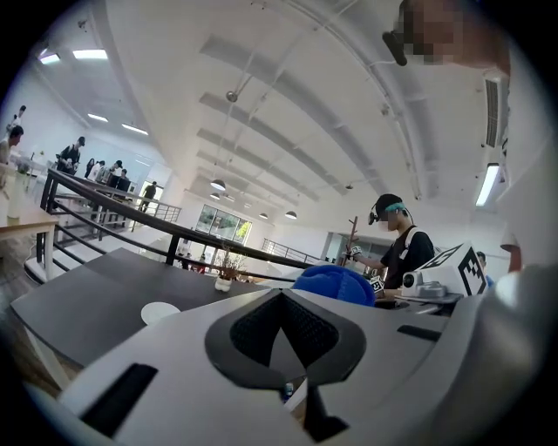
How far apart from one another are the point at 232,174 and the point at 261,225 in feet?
9.21

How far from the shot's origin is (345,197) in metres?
4.64

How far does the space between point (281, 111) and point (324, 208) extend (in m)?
3.86

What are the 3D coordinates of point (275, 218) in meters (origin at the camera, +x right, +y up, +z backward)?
(-0.203, 0.352, -6.896)

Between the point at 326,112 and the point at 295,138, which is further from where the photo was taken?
the point at 295,138

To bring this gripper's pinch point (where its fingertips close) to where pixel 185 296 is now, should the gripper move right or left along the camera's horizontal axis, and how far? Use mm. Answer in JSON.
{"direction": "left", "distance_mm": 465}

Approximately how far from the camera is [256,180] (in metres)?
5.38

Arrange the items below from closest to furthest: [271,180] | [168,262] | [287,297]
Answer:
1. [287,297]
2. [168,262]
3. [271,180]

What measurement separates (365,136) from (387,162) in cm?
87.9

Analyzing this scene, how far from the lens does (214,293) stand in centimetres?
66.2

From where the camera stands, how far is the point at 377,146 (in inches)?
85.66

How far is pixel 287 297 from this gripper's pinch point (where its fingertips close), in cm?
1.4

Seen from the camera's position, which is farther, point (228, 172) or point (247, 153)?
point (228, 172)

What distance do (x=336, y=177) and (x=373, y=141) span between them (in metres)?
1.82

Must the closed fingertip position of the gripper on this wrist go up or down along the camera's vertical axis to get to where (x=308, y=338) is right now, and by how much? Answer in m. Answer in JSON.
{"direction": "down", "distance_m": 0.023}

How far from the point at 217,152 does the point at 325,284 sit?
5.39m

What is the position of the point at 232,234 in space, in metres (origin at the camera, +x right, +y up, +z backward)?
(-2.337, -0.497, -6.401)

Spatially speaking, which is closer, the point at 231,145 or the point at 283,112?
the point at 283,112

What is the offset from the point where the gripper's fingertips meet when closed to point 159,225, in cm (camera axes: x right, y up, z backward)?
(-86.3, 5.2, -64.2)

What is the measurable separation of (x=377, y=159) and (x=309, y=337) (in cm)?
369.3

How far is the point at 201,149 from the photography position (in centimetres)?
427.2

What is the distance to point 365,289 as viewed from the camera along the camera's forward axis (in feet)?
0.39

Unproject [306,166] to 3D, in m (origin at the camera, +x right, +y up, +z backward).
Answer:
(0.834, 1.767, -3.764)

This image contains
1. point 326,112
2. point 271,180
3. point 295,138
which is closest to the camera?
point 326,112

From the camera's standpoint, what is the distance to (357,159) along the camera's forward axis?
2.74m

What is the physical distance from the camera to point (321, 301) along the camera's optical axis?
0.279ft

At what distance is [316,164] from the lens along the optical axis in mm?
3750
